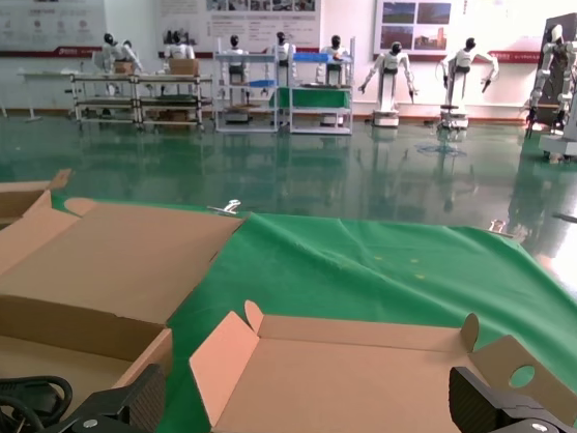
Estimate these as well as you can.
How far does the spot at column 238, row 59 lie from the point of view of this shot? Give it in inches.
206.1 inches
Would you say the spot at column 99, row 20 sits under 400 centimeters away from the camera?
no
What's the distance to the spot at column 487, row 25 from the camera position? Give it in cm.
497.2 centimeters
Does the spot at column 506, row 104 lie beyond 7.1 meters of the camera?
no
